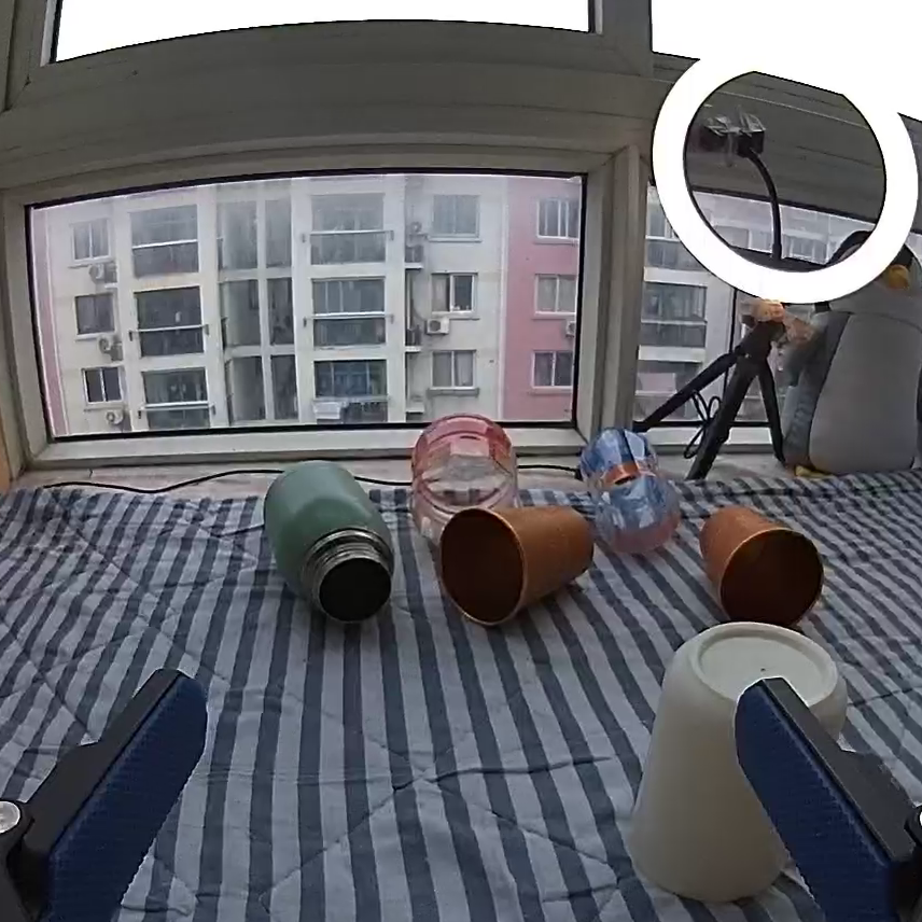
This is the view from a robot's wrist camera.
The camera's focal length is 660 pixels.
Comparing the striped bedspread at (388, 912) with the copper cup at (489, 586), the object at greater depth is the copper cup.
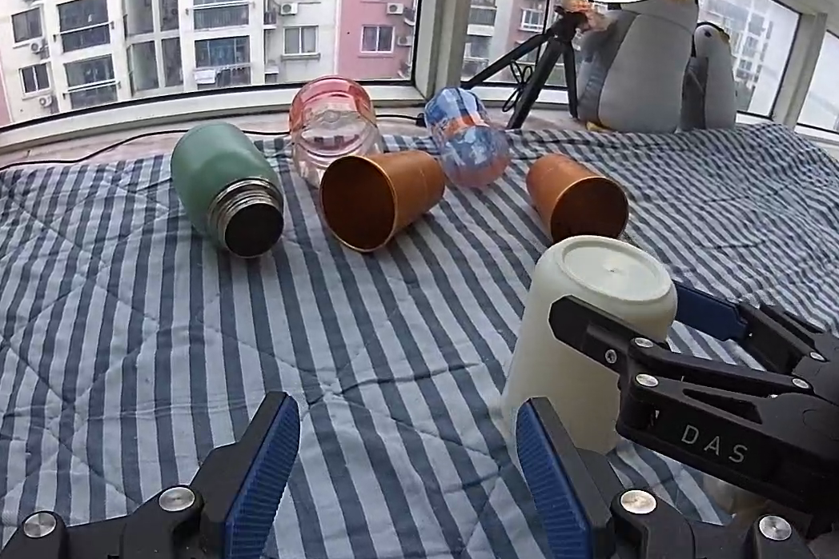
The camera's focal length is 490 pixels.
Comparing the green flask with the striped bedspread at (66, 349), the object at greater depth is the green flask.
